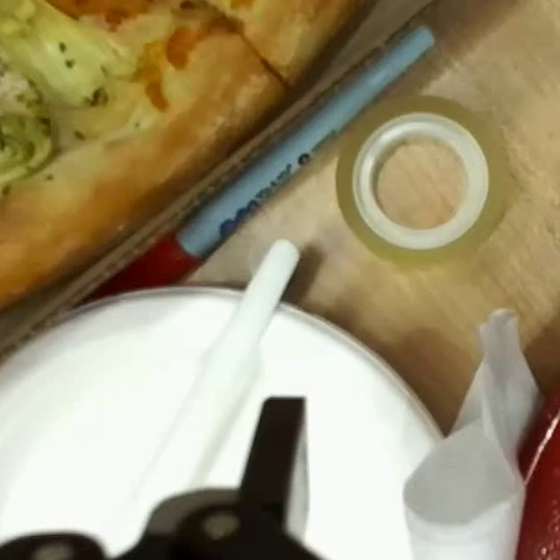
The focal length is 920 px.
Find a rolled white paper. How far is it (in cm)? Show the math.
Location: (468, 556)
Edges: (417, 466), (524, 481)
Size in the image = √((524 - 417)² + (481 - 466)²) = 108 px
Physical size ≈ 2.5 cm
Distance = focal length × physical size / size in the image = 920 × 2.5 / 108 = 21.3 cm
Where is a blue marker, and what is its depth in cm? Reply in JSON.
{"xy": [310, 145], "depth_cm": 25.0}
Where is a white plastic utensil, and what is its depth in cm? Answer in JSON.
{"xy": [226, 374], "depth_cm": 25.0}
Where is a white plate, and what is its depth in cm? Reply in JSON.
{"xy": [55, 418], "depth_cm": 25.7}
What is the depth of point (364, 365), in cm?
24.4
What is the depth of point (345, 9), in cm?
23.6
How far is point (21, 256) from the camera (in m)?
0.235
